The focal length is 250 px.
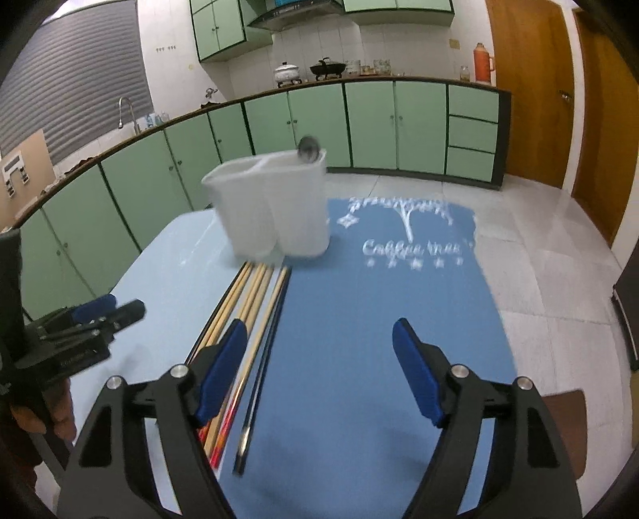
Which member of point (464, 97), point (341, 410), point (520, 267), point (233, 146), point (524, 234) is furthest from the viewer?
point (233, 146)

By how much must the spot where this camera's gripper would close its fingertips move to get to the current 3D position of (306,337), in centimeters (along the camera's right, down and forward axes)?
(-1.4, 3.7, 9.8)

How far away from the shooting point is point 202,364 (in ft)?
0.25

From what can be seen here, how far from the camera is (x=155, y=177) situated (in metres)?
1.23

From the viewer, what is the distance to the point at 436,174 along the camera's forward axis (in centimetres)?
159.9

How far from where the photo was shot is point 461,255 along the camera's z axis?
0.28 meters

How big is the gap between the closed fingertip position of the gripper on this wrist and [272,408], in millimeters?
105

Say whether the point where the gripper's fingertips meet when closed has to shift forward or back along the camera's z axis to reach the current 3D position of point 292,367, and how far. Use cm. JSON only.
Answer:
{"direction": "forward", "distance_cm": 7.4}

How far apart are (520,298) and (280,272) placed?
1.01 m

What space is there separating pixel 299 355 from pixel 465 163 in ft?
5.92

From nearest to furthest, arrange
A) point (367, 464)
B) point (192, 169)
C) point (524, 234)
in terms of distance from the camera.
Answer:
point (367, 464)
point (524, 234)
point (192, 169)

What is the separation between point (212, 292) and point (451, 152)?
1771 mm

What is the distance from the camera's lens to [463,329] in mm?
204

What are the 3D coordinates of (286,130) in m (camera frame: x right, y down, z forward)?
(-0.288, -1.102, 1.840)

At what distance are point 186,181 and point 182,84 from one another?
121.4 cm

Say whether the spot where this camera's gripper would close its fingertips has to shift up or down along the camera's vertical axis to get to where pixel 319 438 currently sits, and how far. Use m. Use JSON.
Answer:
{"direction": "down", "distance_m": 0.098}

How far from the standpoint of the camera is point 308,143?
277 millimetres

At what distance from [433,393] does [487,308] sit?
20.6cm

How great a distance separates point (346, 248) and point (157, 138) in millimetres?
1554

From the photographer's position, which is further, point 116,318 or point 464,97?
point 464,97

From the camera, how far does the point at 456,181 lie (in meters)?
1.56

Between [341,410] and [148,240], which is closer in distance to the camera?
[341,410]

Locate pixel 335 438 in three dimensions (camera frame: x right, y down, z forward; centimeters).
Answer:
(1.2, 13.4, 15.0)

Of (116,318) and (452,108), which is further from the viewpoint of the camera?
(452,108)

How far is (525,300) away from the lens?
749 millimetres

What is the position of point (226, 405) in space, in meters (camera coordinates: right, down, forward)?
(-0.082, 0.126, 0.176)

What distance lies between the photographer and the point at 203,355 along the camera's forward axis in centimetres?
8.1
